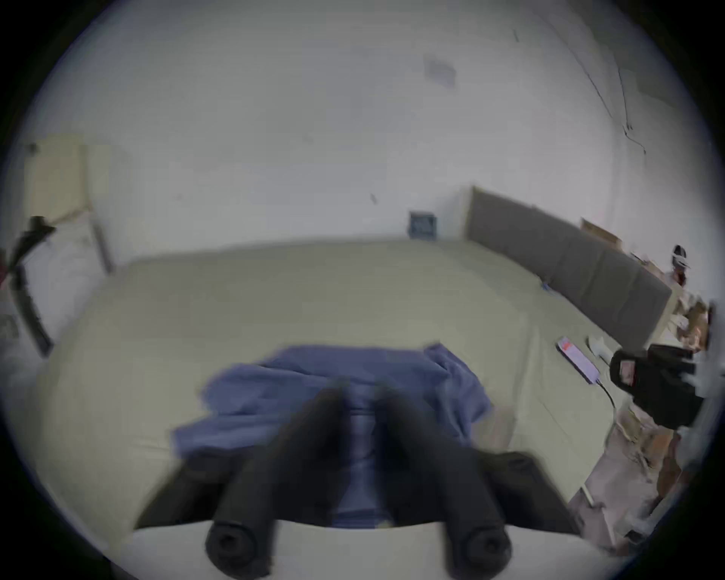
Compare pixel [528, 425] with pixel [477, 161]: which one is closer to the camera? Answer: Pixel [528, 425].
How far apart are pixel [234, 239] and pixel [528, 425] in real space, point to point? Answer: 1.218 m
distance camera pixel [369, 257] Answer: It's roughly 0.839 m from the lens.
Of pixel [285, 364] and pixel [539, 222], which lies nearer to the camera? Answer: Pixel [285, 364] is closest.
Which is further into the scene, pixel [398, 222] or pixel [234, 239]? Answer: Pixel [398, 222], I'd say.
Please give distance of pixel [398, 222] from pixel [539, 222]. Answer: About 0.707 m.
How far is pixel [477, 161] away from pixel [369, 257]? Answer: Just about 0.932 m.
